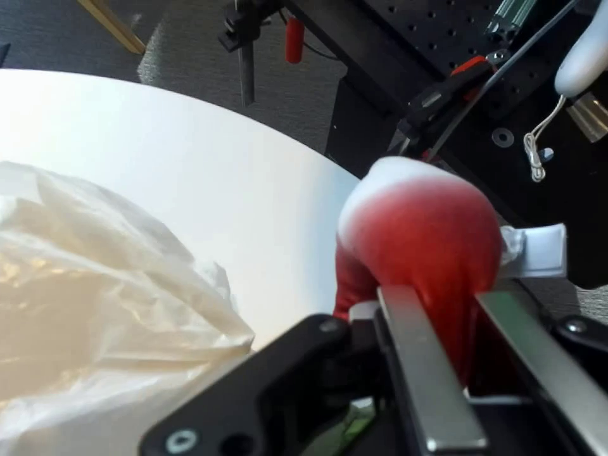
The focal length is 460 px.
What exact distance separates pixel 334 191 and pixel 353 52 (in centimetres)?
12.5

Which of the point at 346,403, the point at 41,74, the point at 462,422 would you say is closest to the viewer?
the point at 462,422

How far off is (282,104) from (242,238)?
3.818 feet

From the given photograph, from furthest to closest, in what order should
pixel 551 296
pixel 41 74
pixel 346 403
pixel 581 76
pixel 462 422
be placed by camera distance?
pixel 551 296
pixel 41 74
pixel 581 76
pixel 346 403
pixel 462 422

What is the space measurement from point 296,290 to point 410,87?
20.4 centimetres

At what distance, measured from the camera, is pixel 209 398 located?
90mm

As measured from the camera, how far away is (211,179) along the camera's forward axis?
1.399 ft

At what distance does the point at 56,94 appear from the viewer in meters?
0.452

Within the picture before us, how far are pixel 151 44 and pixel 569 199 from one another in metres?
1.544

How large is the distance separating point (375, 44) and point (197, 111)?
0.177 metres

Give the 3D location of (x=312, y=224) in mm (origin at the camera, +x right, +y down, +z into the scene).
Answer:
(8, -3, 413)

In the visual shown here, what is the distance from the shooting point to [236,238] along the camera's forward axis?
1.339ft

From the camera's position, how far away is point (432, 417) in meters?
0.077

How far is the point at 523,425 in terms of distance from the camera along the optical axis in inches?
3.21

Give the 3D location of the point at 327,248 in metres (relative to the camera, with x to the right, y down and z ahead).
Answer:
(0.021, 0.018, 0.406)

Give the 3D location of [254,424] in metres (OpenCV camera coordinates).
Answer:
(-0.009, 0.035, 0.082)

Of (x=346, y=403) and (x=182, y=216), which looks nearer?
(x=346, y=403)

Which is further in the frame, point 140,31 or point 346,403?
point 140,31

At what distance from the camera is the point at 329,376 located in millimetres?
110

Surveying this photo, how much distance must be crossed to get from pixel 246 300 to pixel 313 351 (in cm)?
29.1

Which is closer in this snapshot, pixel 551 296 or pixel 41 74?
pixel 41 74

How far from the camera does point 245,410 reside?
8.6 centimetres

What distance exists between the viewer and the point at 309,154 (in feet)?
1.436
